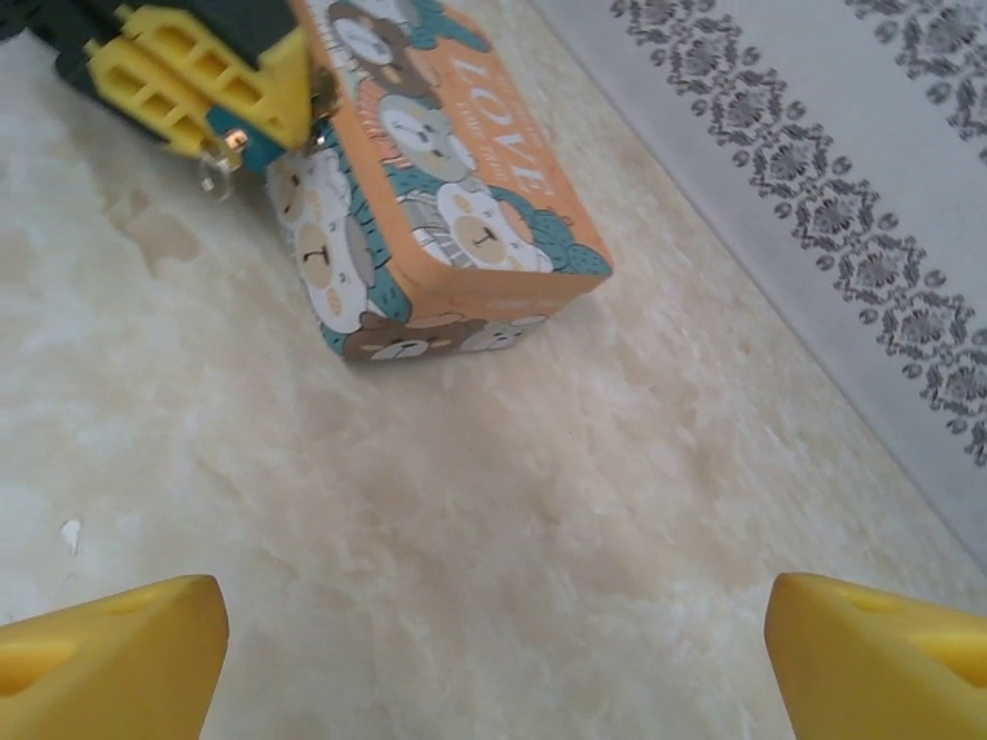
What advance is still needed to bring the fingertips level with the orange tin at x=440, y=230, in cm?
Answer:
15.4cm more.
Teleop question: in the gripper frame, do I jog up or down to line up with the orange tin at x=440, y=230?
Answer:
Move up.
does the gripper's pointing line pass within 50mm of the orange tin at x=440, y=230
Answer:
Yes.
